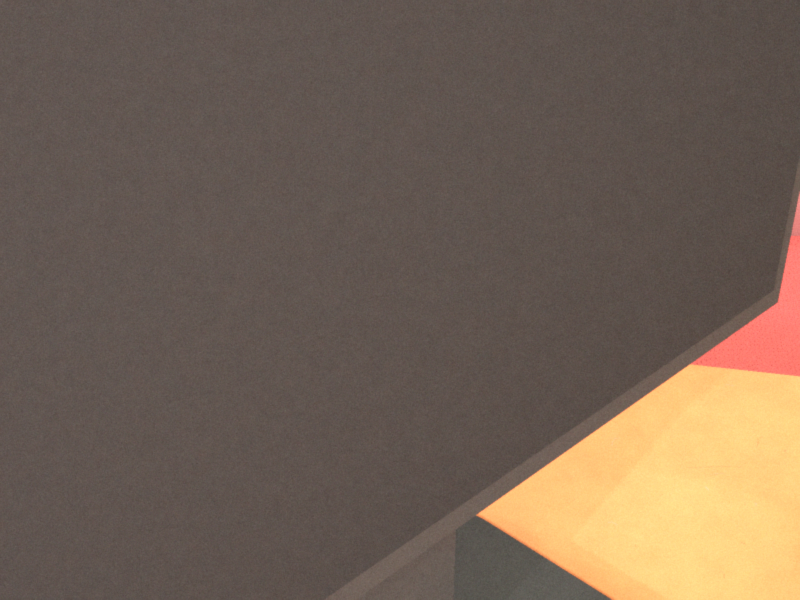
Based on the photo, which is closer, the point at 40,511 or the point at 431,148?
the point at 40,511

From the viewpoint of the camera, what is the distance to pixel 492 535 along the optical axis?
1.819 feet

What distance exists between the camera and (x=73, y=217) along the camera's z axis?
0.835 ft

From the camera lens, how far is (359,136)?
31.2 cm

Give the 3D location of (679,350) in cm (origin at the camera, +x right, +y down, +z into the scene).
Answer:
(12.9, 2.3, 51.3)

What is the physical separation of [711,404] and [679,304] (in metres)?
0.20

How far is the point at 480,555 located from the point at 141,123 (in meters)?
0.34

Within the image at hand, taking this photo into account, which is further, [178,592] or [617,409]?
[617,409]

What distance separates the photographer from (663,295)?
1.580ft

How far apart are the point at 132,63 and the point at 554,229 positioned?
0.19 metres

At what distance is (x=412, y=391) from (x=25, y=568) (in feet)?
0.46

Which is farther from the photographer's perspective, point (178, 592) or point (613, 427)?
point (613, 427)

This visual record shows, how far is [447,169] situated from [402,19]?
0.05 meters

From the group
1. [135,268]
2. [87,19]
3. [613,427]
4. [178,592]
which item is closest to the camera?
[87,19]

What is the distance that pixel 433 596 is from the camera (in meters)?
0.45

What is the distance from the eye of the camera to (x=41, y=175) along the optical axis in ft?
0.80

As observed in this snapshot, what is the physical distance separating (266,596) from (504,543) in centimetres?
21.6

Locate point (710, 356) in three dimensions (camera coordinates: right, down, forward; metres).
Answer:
(0.643, 0.117, 2.307)

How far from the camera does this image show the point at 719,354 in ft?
7.59

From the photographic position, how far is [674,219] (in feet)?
1.52

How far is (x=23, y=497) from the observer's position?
273 millimetres

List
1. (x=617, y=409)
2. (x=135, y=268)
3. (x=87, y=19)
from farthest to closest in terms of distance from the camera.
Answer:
(x=617, y=409), (x=135, y=268), (x=87, y=19)

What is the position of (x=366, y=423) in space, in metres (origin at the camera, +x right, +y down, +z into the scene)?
(-0.011, 0.040, 0.362)
